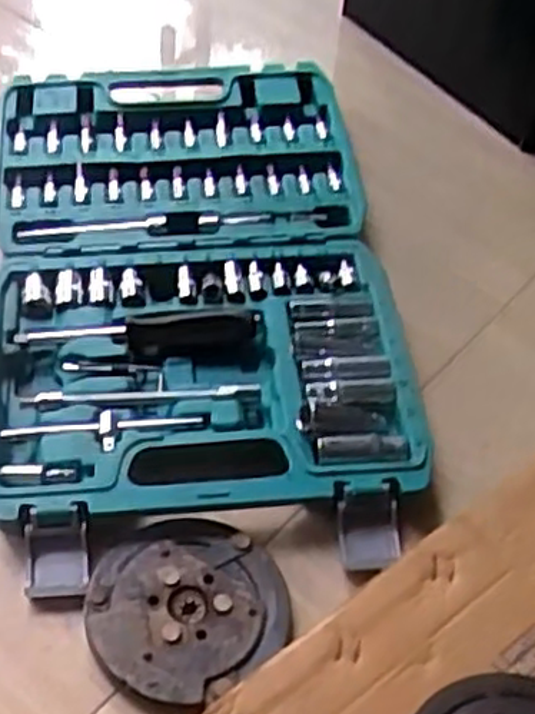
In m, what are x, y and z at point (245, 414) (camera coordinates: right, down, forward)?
(-0.013, 0.033, 0.525)

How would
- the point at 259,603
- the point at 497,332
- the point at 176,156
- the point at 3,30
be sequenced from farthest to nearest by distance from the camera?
1. the point at 3,30
2. the point at 176,156
3. the point at 497,332
4. the point at 259,603

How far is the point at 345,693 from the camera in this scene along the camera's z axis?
42.5cm

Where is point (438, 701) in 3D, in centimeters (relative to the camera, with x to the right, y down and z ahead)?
(7.5, 15.1, 39.4)

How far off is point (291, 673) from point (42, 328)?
259mm

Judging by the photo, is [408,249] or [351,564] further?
[408,249]

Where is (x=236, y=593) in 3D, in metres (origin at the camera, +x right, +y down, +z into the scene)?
(-0.016, 0.120, 0.457)

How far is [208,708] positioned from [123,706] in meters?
0.04

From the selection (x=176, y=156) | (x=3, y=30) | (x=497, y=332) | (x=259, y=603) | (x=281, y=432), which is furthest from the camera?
(x=3, y=30)

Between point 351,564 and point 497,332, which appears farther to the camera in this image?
point 497,332

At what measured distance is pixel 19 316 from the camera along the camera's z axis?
0.56 meters

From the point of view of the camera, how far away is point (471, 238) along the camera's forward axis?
65.3cm

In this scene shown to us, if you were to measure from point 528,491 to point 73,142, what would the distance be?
39.9cm

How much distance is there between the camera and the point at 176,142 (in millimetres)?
679

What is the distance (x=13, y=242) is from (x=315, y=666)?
1.104 ft

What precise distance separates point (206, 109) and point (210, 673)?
420 millimetres

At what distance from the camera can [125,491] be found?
18.77 inches

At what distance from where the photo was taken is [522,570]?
475mm

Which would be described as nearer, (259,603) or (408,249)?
(259,603)

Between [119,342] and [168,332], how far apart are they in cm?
3.1

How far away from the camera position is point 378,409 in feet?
1.74

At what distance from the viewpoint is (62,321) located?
559 millimetres

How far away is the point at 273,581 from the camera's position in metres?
0.47
